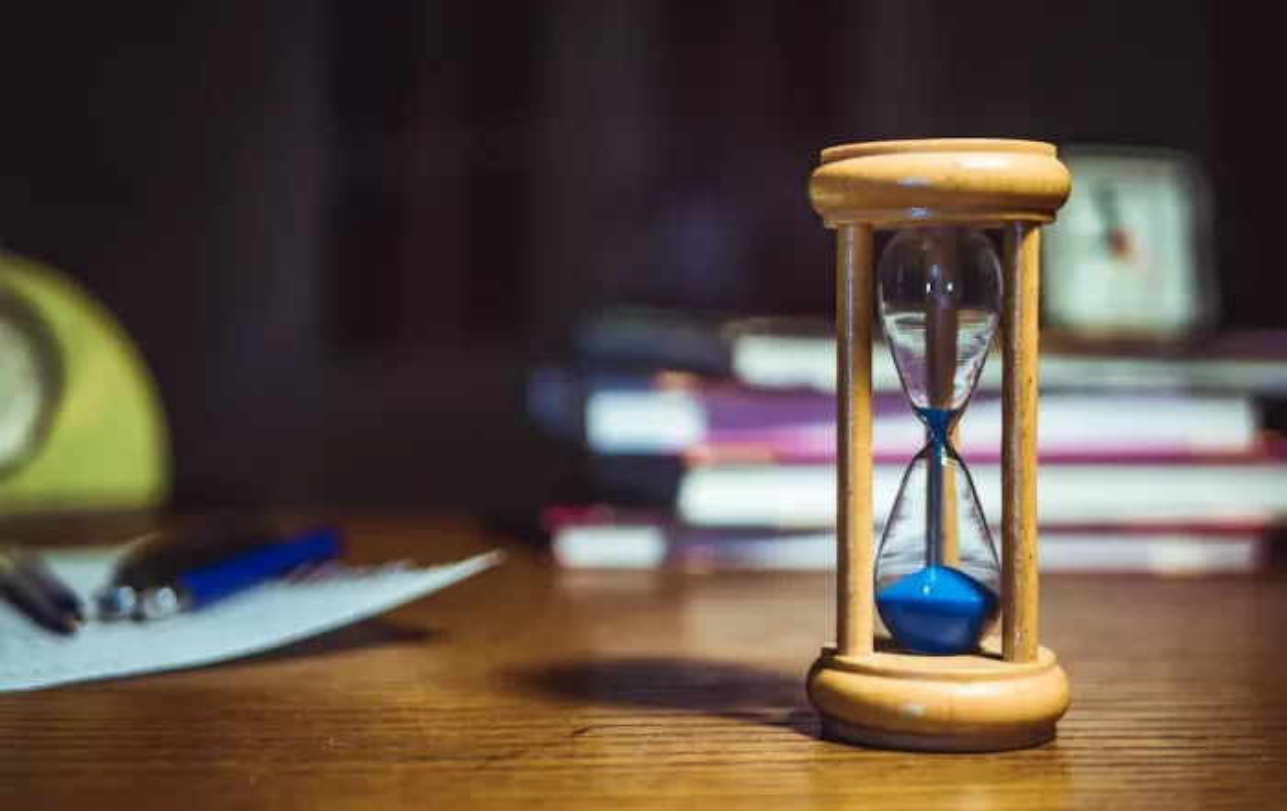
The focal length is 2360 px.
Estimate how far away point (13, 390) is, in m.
0.845
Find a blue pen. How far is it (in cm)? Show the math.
Pixel: (238, 574)
Opposite edges: (136, 609), (339, 537)
Span in the image = √((339 - 136)² + (609 - 537)²) = 215 px
True span ≈ 5.7 cm
Distance from the camera = focal length · true span / span in the image = 2360 · 5.7 / 215 = 62.6 cm
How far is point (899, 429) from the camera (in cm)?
68.7
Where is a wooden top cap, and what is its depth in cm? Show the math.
Pixel: (940, 182)
Opposite edges: (809, 184), (1070, 181)
Span in the image = √((1070 - 809)² + (184 - 181)²) = 261 px
True span ≈ 5.0 cm
Distance from the camera = focal length · true span / span in the image = 2360 · 5.0 / 261 = 45.2 cm
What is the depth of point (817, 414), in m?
0.700
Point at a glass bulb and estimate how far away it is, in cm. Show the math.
Pixel: (938, 480)
Opposite edges: (938, 227), (938, 653)
Span in the image = 653 - 227 = 426 px
True span ≈ 8.5 cm
Distance from the camera = focal length · true span / span in the image = 2360 · 8.5 / 426 = 47.1 cm
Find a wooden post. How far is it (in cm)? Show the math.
Pixel: (1019, 444)
Opposite edges: (1019, 223), (1019, 661)
Span in the image = 661 - 223 = 438 px
True span ≈ 8.7 cm
Distance from the camera = focal length · true span / span in the image = 2360 · 8.7 / 438 = 46.9 cm
